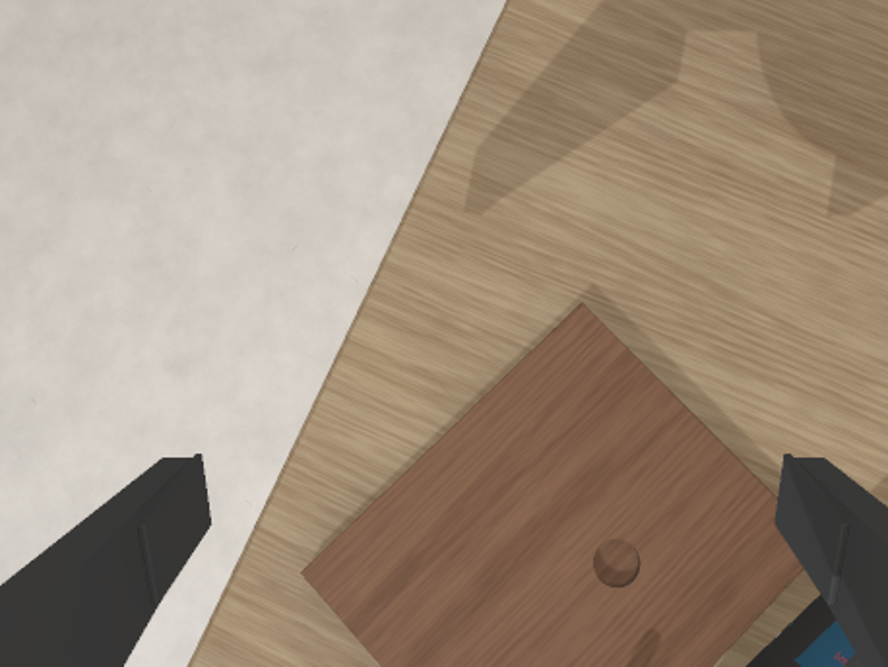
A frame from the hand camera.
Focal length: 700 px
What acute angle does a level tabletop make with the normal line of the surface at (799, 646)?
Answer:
0 deg
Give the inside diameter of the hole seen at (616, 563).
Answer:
1.4 centimetres
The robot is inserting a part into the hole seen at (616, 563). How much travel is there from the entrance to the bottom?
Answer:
0.4 centimetres
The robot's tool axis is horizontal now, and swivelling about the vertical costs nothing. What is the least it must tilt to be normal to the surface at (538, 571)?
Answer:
90 deg
